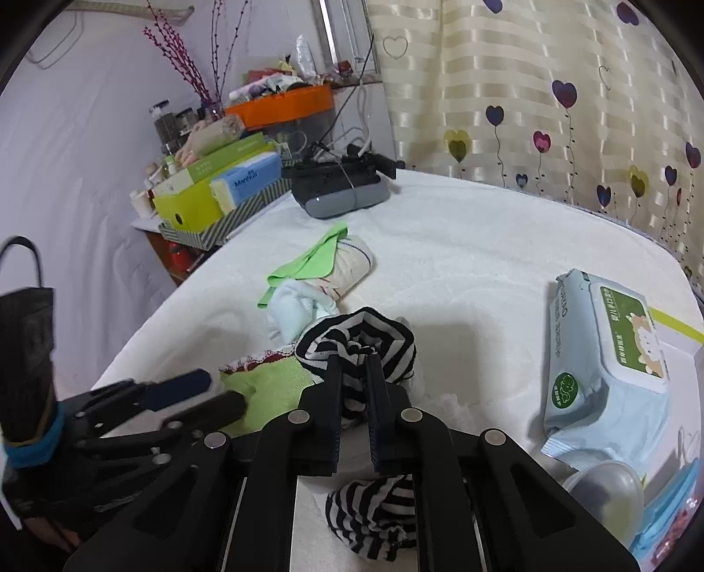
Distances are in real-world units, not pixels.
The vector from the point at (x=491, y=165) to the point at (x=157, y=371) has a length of 669 mm.
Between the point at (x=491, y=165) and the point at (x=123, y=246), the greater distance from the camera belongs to the point at (x=123, y=246).
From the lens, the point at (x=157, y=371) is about 226 mm away.
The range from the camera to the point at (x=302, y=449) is 67 mm.
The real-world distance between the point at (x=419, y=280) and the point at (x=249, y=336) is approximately 173 mm.
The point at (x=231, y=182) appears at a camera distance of 406 mm.
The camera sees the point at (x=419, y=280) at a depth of 261 mm.
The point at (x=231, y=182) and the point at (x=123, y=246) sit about 738 mm from each other.
